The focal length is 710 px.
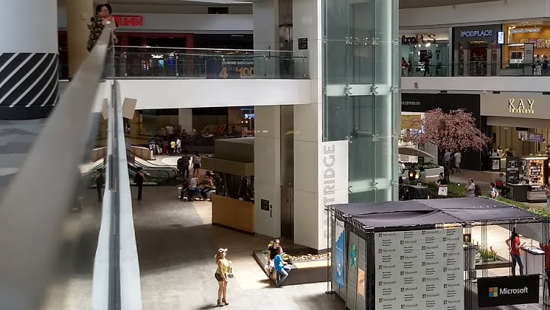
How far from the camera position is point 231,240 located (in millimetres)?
20717

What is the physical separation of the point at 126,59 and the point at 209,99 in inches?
101

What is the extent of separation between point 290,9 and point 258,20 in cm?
129

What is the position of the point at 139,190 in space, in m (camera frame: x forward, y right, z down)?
(27.30, -5.04, 1.32)

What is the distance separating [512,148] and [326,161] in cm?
1791

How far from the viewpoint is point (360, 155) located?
64.5 ft

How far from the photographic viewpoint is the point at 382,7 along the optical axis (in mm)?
19389

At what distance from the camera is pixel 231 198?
22129 mm

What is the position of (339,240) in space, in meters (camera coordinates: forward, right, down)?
(15.42, 1.40, 1.85)

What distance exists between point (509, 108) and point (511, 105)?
0.56ft

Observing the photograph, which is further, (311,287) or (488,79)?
(488,79)

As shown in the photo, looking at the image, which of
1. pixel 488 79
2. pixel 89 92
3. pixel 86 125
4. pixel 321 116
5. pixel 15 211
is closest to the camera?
pixel 15 211

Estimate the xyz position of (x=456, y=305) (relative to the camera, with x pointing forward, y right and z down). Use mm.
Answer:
(13961, 3580, 2952)

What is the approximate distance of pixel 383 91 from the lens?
64.6 ft

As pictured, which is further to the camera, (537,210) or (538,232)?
(537,210)

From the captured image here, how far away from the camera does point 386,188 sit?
20.1 m

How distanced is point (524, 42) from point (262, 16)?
859 inches

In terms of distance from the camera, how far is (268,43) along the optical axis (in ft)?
66.3

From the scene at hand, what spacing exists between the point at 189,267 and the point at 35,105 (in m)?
10.9

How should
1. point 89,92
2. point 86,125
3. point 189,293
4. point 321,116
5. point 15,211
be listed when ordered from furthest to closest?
point 321,116
point 189,293
point 89,92
point 86,125
point 15,211

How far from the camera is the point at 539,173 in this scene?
30560 millimetres

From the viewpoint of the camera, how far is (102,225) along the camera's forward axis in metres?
2.16

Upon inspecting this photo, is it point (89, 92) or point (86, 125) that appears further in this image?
point (89, 92)
